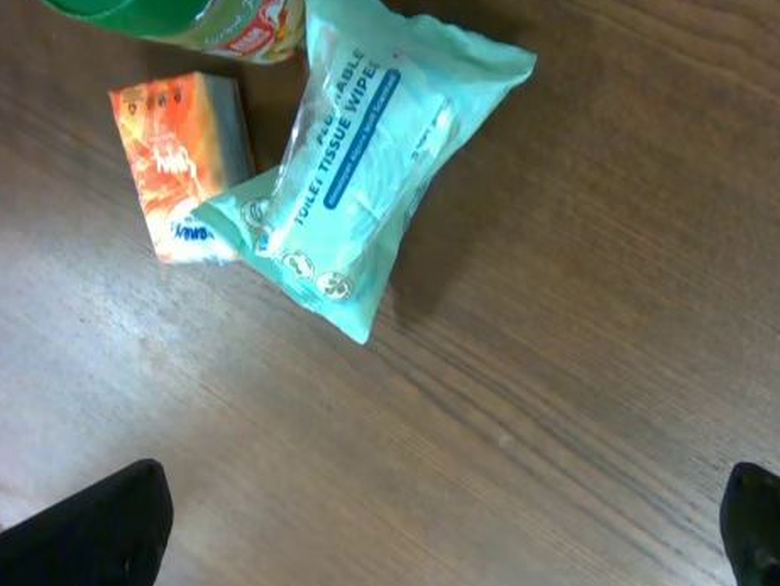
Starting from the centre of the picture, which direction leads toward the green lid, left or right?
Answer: left
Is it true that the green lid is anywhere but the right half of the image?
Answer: yes
